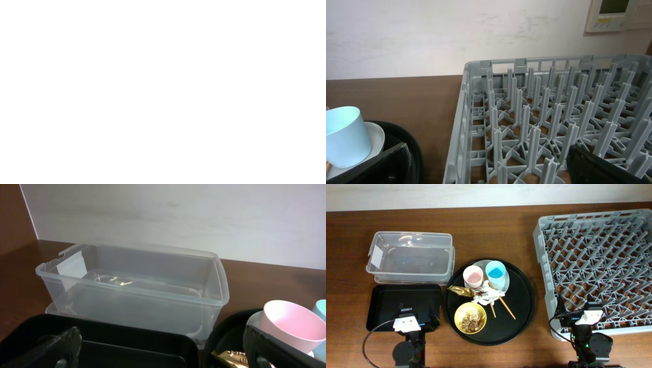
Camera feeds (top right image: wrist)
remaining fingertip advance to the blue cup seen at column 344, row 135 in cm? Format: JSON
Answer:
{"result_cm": 12.3}
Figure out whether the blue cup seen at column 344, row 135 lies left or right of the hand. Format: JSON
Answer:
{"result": "left"}
